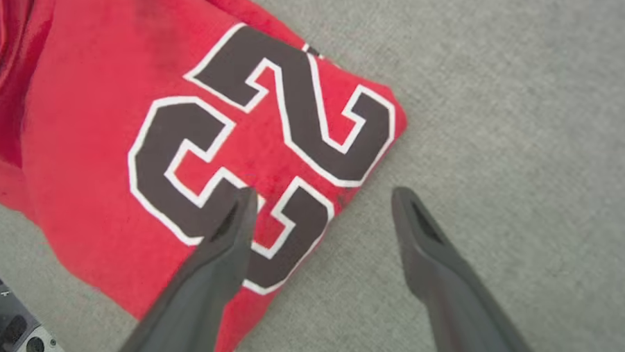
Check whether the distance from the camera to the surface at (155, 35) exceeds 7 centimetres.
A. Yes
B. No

A

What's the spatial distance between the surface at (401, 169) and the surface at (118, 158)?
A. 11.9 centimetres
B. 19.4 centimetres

A

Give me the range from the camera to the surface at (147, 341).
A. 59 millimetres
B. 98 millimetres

A

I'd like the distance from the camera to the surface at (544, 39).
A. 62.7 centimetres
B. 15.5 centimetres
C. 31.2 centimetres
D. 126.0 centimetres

B

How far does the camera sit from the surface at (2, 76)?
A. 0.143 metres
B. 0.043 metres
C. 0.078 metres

A

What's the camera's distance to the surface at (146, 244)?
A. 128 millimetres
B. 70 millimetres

A

